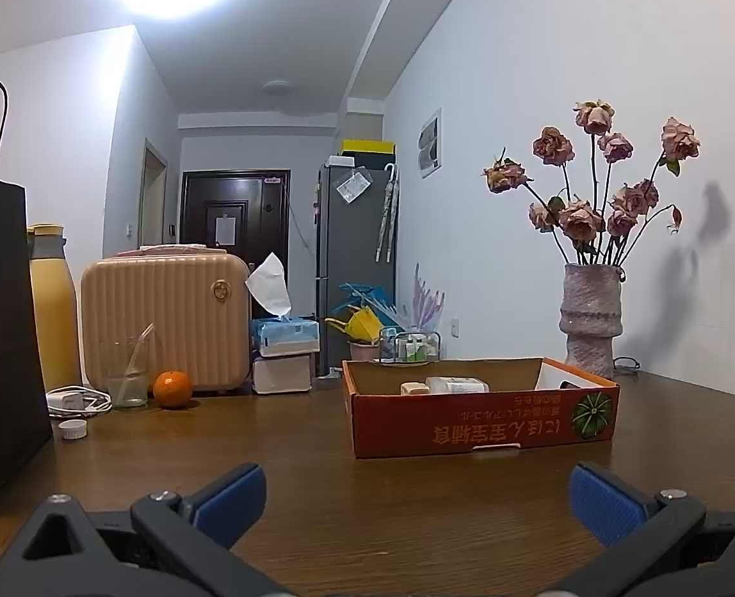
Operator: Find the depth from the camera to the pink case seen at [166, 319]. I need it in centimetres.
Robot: 74.4
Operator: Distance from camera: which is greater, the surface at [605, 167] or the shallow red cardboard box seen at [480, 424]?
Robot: surface at [605, 167]
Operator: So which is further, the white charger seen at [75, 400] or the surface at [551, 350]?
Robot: surface at [551, 350]
